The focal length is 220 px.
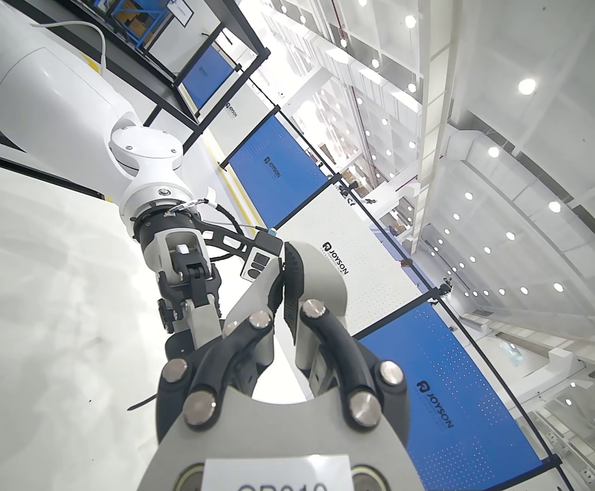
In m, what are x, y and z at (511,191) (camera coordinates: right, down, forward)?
(3.293, -0.621, 3.187)

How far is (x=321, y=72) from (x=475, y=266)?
5517 millimetres

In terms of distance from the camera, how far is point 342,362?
2.61 inches

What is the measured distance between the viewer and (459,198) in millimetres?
4296

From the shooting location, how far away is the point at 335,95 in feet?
17.010

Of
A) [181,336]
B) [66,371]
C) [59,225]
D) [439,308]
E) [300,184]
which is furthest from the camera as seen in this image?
[300,184]

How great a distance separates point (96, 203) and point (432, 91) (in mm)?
4101

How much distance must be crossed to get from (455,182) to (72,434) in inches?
208.81

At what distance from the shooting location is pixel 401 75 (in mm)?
3615

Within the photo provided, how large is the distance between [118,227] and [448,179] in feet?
17.194

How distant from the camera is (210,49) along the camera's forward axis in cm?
232.1

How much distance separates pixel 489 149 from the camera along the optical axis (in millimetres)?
3209

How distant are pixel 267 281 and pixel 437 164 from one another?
528.2cm

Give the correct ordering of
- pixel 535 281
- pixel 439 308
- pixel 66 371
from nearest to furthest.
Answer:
pixel 66 371
pixel 439 308
pixel 535 281

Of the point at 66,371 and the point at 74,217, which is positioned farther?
the point at 74,217

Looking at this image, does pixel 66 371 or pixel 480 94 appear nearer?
pixel 66 371

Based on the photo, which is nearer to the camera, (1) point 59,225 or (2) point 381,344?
(1) point 59,225

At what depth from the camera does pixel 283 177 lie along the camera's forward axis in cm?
202.7

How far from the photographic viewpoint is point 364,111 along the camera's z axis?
4.938 meters

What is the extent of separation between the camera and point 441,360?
134.0cm

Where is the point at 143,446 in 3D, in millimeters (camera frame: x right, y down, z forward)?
(-178, 259, 255)

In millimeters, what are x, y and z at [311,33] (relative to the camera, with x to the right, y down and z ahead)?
(399, -3720, 4102)

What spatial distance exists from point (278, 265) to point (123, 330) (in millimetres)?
345
